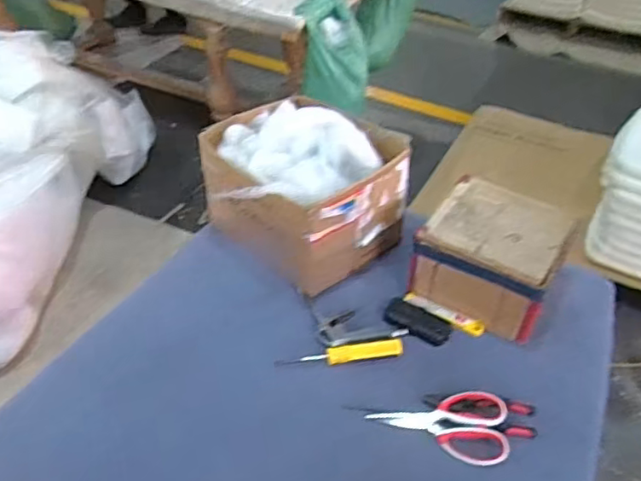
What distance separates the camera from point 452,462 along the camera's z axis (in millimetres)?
792

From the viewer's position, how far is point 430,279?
3.292 ft

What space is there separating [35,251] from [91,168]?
0.581 metres

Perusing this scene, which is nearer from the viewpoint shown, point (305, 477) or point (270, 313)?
point (305, 477)

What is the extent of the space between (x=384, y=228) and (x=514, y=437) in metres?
0.417

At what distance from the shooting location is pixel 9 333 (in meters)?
1.803

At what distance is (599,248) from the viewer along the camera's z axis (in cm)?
215.5

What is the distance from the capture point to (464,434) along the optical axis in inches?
32.45

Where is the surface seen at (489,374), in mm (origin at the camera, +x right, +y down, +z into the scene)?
(257, 204, 918)

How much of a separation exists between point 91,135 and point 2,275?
0.726 m

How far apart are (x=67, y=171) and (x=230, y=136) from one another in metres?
1.174

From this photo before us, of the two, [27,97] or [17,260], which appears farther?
[27,97]

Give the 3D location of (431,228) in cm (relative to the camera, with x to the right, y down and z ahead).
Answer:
(18.3, -1.9, 99.4)

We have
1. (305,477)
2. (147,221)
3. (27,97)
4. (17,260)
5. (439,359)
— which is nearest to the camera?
(305,477)

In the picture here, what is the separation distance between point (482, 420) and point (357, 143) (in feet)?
1.614

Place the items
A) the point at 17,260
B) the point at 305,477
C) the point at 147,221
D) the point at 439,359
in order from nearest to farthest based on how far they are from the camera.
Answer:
the point at 305,477 → the point at 439,359 → the point at 17,260 → the point at 147,221

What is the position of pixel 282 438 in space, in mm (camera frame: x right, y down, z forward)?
(-53, 278, 847)

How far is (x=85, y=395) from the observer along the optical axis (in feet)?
2.903

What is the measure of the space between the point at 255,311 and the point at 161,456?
25.3 centimetres

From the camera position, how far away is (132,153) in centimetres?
242.0

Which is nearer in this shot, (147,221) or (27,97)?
(27,97)

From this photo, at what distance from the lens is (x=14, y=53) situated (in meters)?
2.176

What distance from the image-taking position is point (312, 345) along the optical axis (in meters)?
0.948
